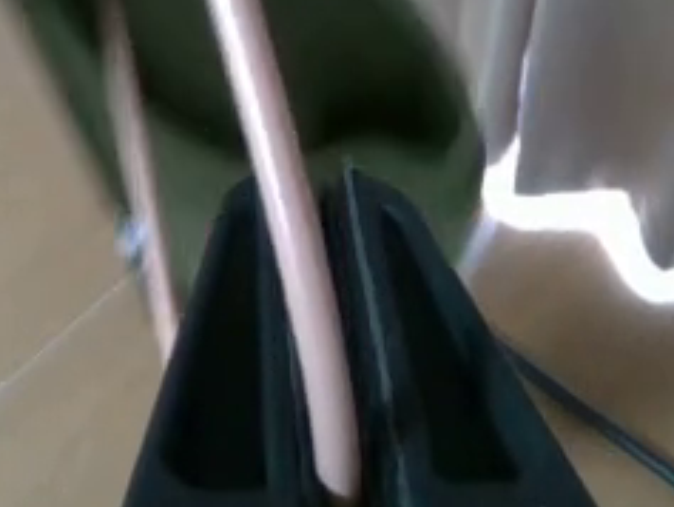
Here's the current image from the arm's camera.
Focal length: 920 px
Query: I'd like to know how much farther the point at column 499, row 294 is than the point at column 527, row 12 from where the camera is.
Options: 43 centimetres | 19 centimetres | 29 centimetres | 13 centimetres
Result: 19 centimetres
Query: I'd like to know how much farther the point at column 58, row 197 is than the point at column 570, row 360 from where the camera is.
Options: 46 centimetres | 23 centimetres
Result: 23 centimetres
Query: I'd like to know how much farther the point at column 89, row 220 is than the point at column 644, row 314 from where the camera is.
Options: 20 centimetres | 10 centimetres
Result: 20 centimetres
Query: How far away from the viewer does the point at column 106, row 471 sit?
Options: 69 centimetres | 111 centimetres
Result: 111 centimetres
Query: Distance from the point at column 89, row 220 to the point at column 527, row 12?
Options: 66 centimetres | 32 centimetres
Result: 66 centimetres
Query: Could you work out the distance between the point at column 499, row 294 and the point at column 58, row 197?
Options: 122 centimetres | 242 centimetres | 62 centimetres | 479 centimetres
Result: 62 centimetres
